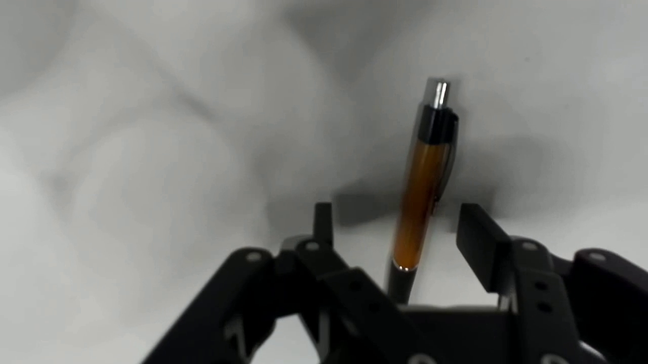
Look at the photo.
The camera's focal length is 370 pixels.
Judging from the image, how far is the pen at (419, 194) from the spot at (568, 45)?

The distance separating the pen at (419, 194) and the spot at (568, 45) is roughly 80 millimeters.

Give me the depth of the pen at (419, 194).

The camera sees the pen at (419, 194) at a depth of 162 millimeters.

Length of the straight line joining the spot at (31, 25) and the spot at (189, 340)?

The spot at (189, 340) lies at a distance from the spot at (31, 25) of about 139 millimeters.

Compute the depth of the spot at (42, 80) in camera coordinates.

In camera coordinates, the spot at (42, 80) has a depth of 151 millimeters.

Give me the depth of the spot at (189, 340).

The spot at (189, 340) has a depth from the camera of 83 millimeters.

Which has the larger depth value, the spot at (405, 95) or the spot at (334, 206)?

Comparing the spot at (405, 95) with the spot at (334, 206), the object at greater depth is the spot at (334, 206).

